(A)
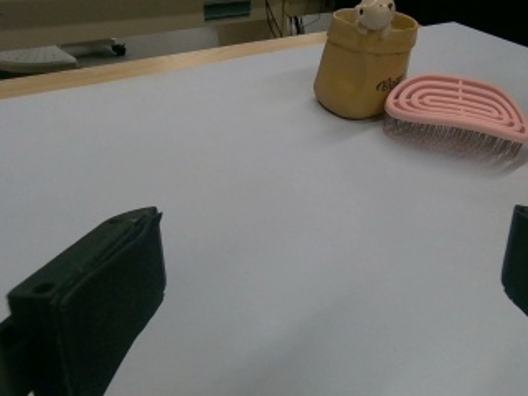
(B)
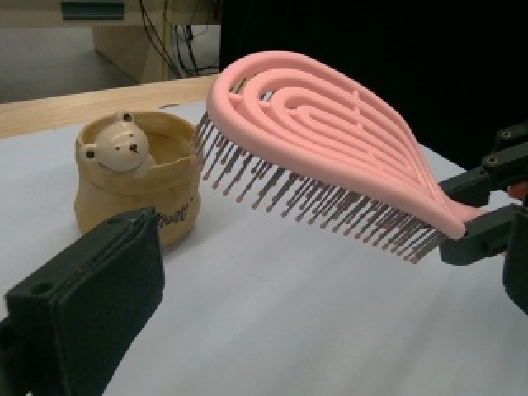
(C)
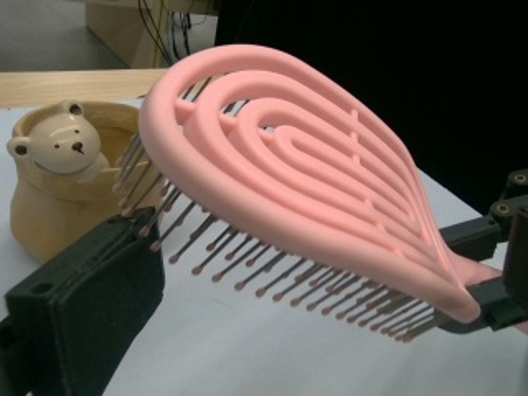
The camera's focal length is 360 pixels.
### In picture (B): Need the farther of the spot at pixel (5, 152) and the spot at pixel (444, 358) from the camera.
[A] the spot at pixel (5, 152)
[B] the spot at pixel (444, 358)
A

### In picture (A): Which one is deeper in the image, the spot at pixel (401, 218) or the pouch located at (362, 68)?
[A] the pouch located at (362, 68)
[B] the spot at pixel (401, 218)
A

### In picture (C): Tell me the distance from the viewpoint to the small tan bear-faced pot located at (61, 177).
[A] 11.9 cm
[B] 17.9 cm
B

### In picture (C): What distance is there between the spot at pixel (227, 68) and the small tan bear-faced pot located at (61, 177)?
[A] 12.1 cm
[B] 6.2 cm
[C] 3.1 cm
A

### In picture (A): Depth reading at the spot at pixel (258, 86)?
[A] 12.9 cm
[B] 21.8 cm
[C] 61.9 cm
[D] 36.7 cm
D

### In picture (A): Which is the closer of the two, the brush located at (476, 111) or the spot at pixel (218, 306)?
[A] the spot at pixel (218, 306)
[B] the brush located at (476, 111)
A

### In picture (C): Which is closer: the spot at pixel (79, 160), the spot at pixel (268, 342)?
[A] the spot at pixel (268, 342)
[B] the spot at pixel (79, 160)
B

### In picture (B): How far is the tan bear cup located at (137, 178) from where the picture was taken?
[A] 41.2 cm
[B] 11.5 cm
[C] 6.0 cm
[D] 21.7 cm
D

